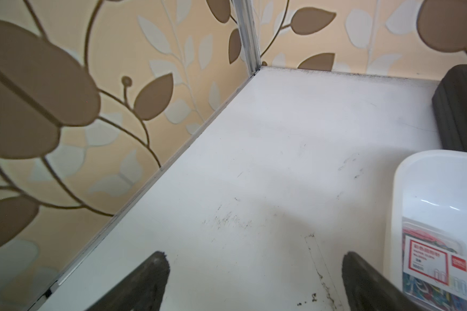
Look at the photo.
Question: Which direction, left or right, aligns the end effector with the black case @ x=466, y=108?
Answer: Right.

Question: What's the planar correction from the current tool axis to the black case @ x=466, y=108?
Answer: Right by 272 mm, up by 39 mm.

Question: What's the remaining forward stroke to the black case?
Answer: 172 mm.

